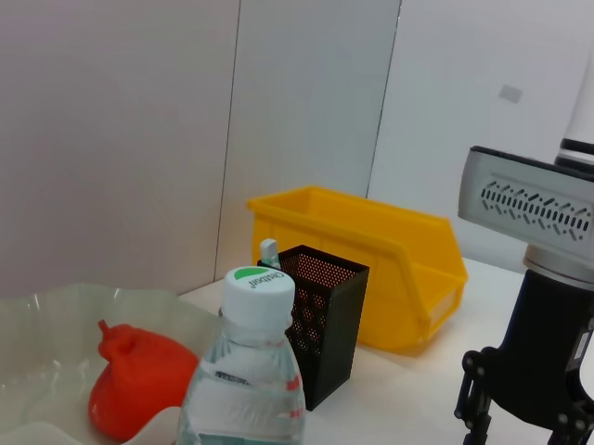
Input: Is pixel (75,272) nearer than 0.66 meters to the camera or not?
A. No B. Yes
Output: B
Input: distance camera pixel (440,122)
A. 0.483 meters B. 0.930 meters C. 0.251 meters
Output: B
